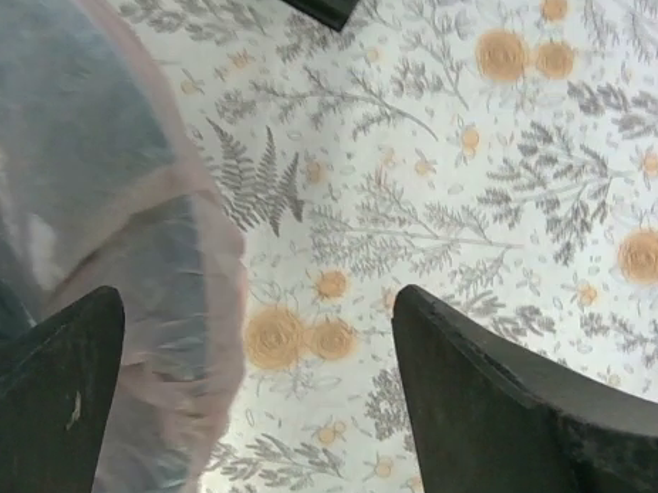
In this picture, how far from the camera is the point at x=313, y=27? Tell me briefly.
About 441 mm.
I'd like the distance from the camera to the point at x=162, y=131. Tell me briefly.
Close to 158 mm.
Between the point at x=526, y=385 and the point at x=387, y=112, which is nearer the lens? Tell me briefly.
The point at x=526, y=385, I think.
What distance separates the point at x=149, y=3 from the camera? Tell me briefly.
422 mm from the camera.
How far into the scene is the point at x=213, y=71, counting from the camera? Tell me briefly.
I'd estimate 429 mm.
